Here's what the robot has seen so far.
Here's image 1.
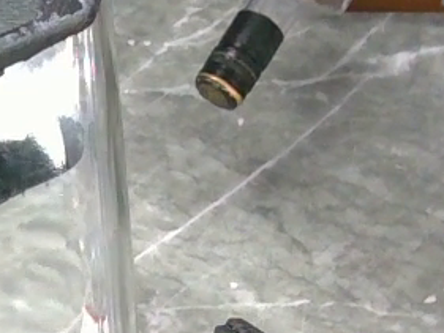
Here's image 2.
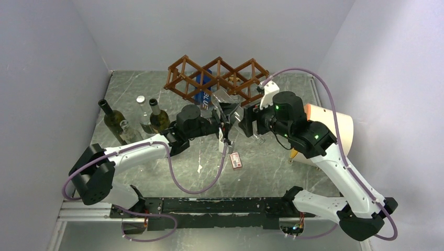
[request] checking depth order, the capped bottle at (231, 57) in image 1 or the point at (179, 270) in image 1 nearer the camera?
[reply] capped bottle at (231, 57) in image 1
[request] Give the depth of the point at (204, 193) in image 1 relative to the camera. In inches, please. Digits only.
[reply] 18
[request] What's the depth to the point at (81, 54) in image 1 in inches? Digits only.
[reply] 6
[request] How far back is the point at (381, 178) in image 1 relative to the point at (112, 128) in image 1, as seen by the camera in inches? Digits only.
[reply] 12
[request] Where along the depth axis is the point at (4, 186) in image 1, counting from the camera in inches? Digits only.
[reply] 6
